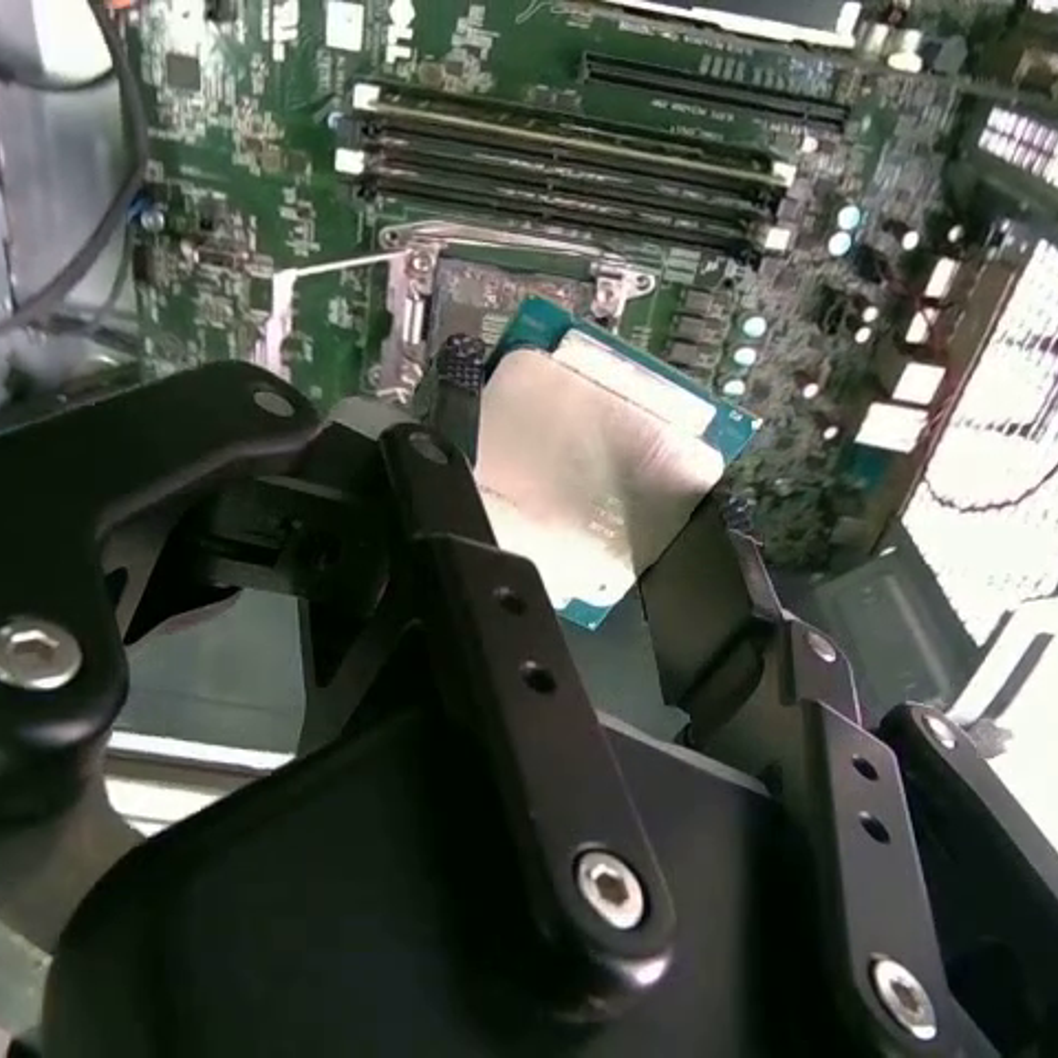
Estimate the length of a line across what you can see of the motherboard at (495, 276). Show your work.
True size ≈ 28.5 cm
Opposite edges: (132, 266), (897, 288)
Apparent size = √((897 − 132)² + (288 − 266)²) = 765 px
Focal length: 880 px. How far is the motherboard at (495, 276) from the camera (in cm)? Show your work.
Distance from the camera = focal length × true size / apparent size = 880 × 28.5 / 765 = 32.8 cm
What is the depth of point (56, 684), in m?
0.061
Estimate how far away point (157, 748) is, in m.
0.257
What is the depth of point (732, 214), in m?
0.308
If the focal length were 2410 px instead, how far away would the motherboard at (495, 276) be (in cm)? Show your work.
Distance from the camera = focal length × true size / apparent size = 2410 × 28.5 / 765 = 89.8 cm
